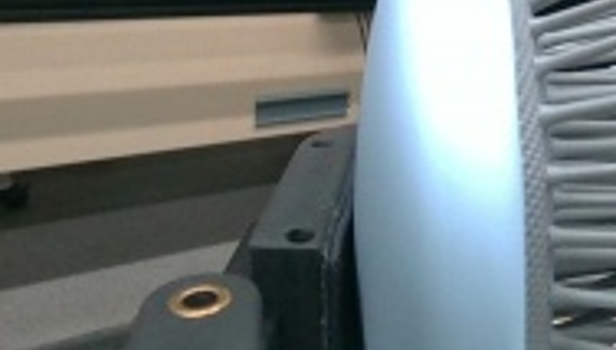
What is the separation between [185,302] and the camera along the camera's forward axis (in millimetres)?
77

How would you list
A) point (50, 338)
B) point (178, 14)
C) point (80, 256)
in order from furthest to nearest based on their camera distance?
point (80, 256)
point (50, 338)
point (178, 14)

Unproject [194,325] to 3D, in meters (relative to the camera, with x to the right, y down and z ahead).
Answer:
(-0.010, 0.014, 0.072)

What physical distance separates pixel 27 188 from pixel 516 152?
6.419 feet

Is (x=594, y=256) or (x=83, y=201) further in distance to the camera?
(x=83, y=201)

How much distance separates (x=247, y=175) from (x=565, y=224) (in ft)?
6.54

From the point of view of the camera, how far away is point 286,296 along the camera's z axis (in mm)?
82

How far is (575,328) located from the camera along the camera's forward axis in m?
0.08

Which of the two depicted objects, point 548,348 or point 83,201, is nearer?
point 548,348

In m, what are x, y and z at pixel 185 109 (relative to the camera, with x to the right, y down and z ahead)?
(-0.229, -0.128, 1.431)

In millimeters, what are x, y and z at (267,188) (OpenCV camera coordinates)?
(-103, 34, 2000)

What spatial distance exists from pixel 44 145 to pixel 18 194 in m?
0.54

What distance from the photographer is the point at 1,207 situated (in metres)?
1.86

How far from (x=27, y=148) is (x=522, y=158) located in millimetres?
1374

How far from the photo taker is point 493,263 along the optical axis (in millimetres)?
70

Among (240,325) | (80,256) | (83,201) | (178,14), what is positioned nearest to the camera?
(240,325)

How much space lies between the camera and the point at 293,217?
87 millimetres

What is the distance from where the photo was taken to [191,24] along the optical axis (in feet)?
4.43

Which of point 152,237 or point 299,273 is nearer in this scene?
point 299,273

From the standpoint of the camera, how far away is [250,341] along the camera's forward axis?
69 millimetres

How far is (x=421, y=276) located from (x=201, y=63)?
1360 millimetres

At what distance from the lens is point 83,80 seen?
4.355 ft

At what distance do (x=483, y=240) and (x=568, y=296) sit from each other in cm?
1.7
